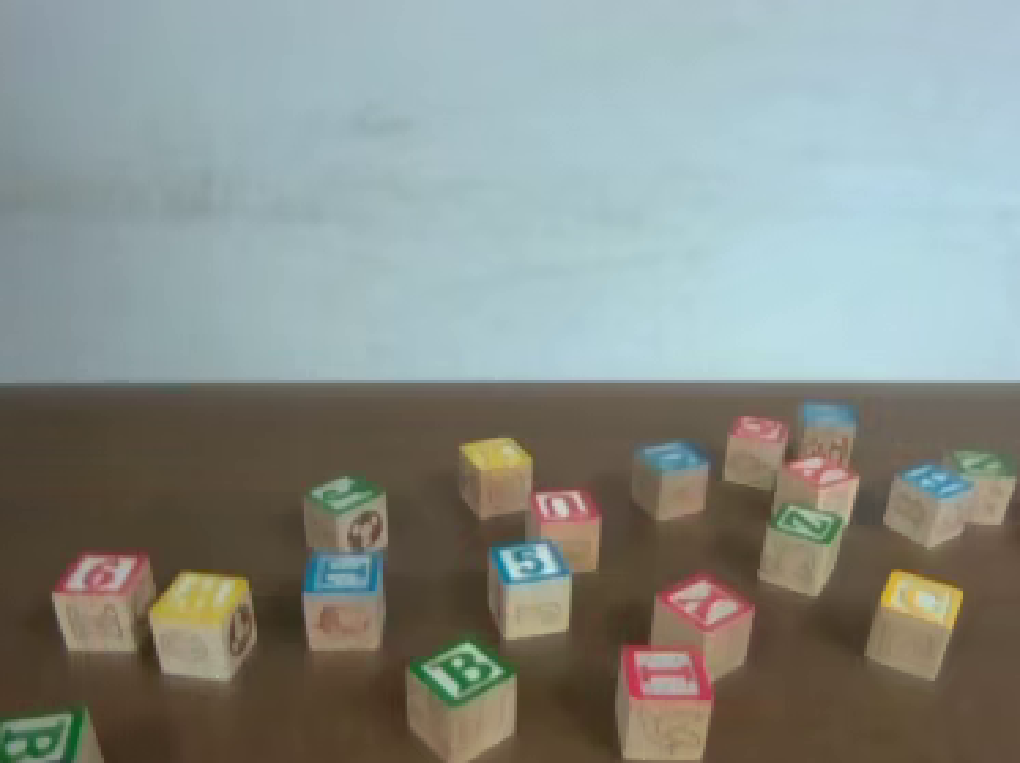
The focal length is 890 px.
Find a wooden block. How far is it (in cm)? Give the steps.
Location: (460, 682)
Opposite edges: (440, 656), (487, 748)
Apparent span = √((487 − 440)² + (748 − 656)²) = 103 px
Physical span ≈ 3.8 cm
Distance from the camera = focal length × physical span / apparent span = 890 × 3.8 / 103 = 32.8 cm
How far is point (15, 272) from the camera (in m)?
0.56
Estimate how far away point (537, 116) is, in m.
0.54
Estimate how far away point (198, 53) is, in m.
0.51
